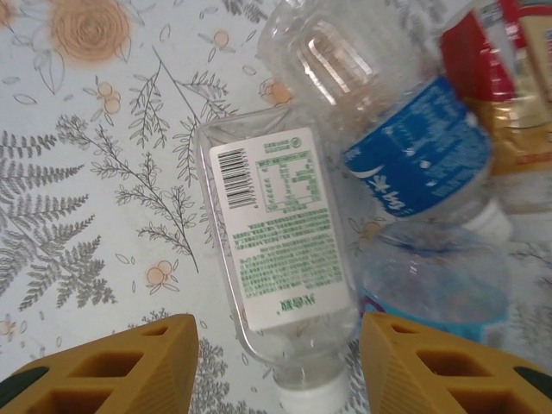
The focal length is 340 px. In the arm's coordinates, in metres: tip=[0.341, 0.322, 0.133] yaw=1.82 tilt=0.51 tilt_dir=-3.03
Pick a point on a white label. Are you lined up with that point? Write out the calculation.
White label: pixel (271, 190)
Going straight down, the gripper lands at: (266, 282)
Offset right in the picture: about 0.002 m
Offset up in the picture: about 0.046 m
Picture right, in the arm's axes = (cos(yaw), sin(yaw)) = (cos(1.82), sin(1.82)) = (-0.247, 0.969)
Picture up, in the arm's axes = (-sin(yaw), cos(yaw)) = (-0.969, -0.247)
Move = offset right * picture right + offset up * picture up = 0.002 * (-0.247, 0.969) + 0.046 * (-0.969, -0.247) = (-0.045, -0.009) m
Goal = tip + move = (0.341, 0.322) + (-0.045, -0.009) = (0.296, 0.313) m
Length of the move = sqrt((-0.045)^2 + (-0.009)^2) = 0.046 m
Lined up (within 0.02 m)? 0.046 >= 0.02, so no
